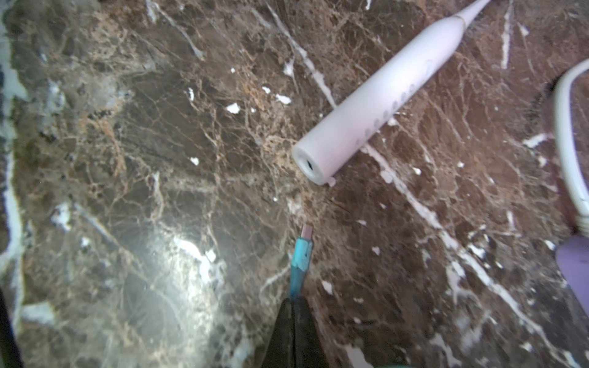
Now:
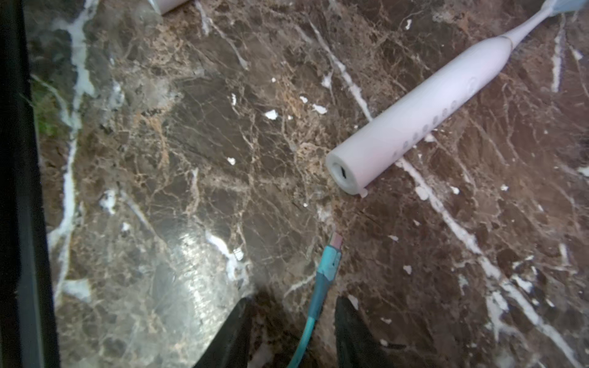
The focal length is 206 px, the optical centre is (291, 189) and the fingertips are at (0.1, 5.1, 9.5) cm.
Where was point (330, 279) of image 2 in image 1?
[304, 269]
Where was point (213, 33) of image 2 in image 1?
[161, 20]
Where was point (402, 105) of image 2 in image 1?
[364, 91]
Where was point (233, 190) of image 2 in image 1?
[199, 191]
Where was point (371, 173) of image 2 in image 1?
[337, 163]
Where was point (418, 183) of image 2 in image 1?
[383, 167]
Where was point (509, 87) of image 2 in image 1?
[464, 66]
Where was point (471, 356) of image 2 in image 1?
[434, 321]
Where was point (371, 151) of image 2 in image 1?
[335, 141]
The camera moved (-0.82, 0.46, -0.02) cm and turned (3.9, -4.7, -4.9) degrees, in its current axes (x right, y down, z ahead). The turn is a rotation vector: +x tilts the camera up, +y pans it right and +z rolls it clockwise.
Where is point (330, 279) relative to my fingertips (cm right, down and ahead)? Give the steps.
Same point in image 1: (304, 269)
Lens distortion: small
With the camera's turn undone = (304, 269) rotated by (-3.9, 4.7, 4.9) degrees = (314, 288)
Disparity in x = 314 − 330 = -16 px
Pixels from centre = 314 − 291 = 23 px
Depth = (focal length × move right − pixels from centre × move ahead) / disparity = (206 × (-0.82) − 23 × (-0.02)) / (-16) = (-168.92 − (-0.46)) / (-16) = -168.46 / (-16) = 10.5 cm
Right of the camera ≈ 2.0 cm
Down from the camera ≈ 4.3 cm
From the fingertips = (right, down, depth) − fingertips = (2.0, 4.3, 10.5) − (0.1, 5.1, 9.5) = (1.9, -0.8, 1.0) cm
Between the fingers? maybe
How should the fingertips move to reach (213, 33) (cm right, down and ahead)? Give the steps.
Same point in image 1: (161, 20)
Lens distortion: small, but non-square pixels can throw off triangulation
Estimated depth ≈ 14.1 cm
Right of the camera ≈ -5.3 cm
Down from the camera ≈ -10.0 cm
From the fingertips = (right, down, depth) − fingertips = (-5.3, -10.0, 14.1) − (0.1, 5.1, 9.5) = (-5.4, -15.1, 4.6) cm
Between the fingers? no
